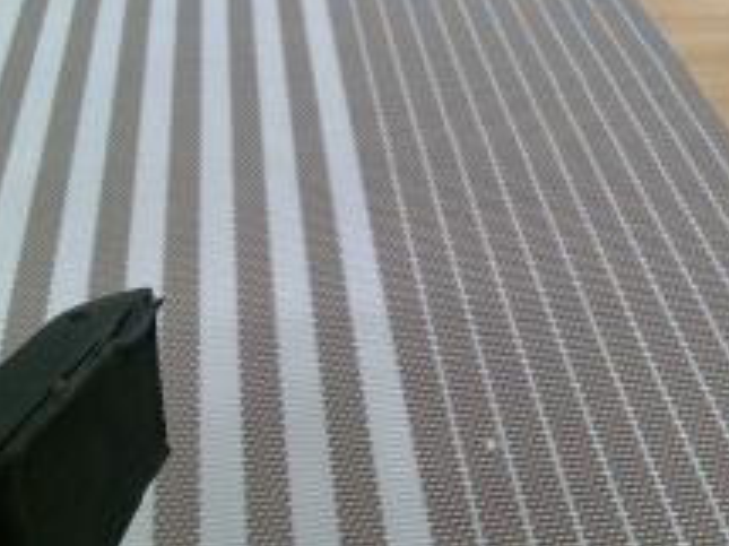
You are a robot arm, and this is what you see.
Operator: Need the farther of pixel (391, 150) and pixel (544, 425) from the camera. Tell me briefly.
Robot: Pixel (391, 150) sits farther back.
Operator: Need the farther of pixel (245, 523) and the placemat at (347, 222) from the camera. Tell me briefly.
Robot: The placemat at (347, 222) sits farther back.
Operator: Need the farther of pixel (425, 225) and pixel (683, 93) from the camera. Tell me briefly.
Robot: Pixel (683, 93) sits farther back.
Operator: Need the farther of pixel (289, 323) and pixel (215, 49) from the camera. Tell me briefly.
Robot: Pixel (215, 49) sits farther back.
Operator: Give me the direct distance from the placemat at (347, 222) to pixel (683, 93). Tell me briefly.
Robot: approx 6.4 in
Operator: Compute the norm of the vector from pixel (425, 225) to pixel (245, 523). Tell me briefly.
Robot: About 4.5 in, straight-line.
